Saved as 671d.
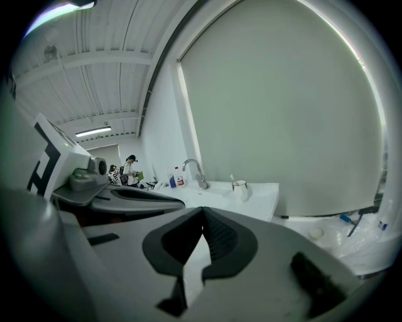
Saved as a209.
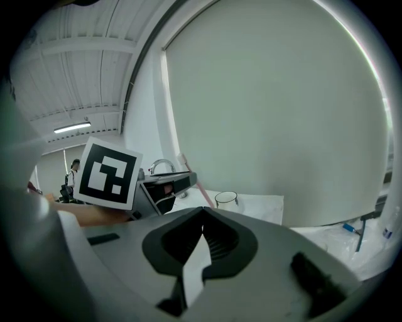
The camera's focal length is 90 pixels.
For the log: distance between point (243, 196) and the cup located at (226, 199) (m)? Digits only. 0.101
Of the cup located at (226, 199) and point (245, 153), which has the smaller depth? cup located at (226, 199)
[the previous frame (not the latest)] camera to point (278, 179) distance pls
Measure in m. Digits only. 0.531
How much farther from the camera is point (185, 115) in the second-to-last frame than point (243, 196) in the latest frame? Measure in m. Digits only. 0.680
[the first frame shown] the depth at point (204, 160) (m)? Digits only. 1.031
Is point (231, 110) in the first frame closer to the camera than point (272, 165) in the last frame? No
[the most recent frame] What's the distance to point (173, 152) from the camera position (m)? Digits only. 0.840
